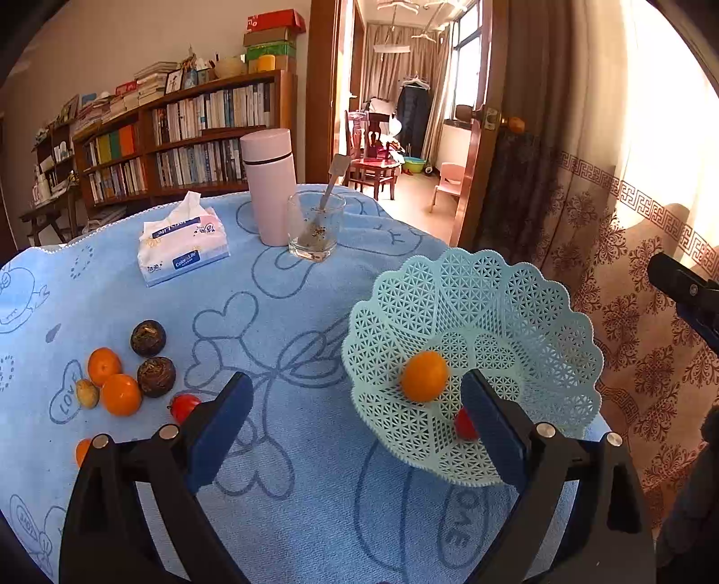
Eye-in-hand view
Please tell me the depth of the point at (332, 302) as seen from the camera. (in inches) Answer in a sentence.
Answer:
Looking through the camera, the point at (332, 302) is about 12 inches away.
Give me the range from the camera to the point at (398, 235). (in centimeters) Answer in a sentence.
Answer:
The distance from the camera to the point at (398, 235) is 40 centimeters.
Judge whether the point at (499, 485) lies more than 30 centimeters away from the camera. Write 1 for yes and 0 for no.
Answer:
0
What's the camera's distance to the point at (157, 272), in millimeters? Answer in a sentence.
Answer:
From where the picture was taken, the point at (157, 272) is about 284 millimeters away.
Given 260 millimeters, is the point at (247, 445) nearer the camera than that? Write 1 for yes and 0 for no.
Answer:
1
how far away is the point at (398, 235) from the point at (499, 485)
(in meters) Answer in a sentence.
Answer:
The vector from the point at (499, 485) to the point at (398, 235) has a length of 0.34 meters.
